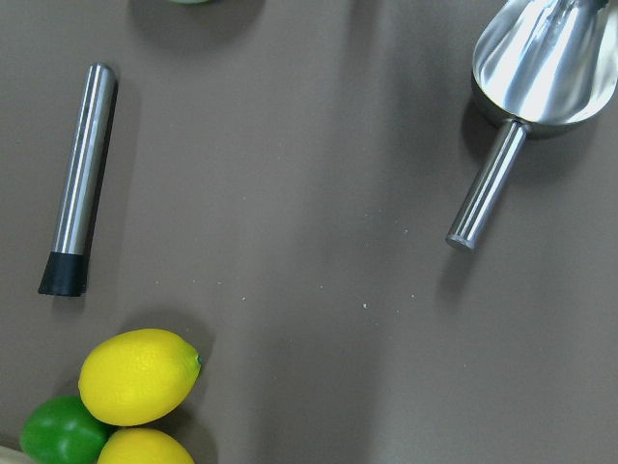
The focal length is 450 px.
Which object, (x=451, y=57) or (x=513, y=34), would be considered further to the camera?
(x=451, y=57)

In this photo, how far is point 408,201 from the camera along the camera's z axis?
0.350m

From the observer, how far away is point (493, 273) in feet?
1.089

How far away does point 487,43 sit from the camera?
31.7 centimetres

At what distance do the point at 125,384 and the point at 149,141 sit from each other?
0.206 metres

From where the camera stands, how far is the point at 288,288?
35.7 cm

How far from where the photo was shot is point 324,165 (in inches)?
14.40

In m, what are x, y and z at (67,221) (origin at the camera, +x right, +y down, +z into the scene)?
(-0.203, -0.007, 0.373)

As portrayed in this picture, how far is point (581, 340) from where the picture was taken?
316 mm

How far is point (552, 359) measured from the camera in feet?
1.041

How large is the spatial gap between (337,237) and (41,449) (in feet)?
0.877

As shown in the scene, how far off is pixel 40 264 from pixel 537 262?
1.360ft

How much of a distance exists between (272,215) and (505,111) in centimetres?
18.8

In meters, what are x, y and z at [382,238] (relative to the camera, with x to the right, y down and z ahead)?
(0.057, 0.006, 0.350)

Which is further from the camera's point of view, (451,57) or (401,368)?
(451,57)

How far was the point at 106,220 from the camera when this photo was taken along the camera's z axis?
39.3 centimetres

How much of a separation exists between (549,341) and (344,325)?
0.485 ft

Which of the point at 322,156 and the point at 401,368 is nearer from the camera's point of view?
the point at 401,368

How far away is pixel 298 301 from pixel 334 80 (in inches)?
7.29

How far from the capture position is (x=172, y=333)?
1.130 feet

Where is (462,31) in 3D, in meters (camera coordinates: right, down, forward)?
(0.123, -0.162, 0.362)
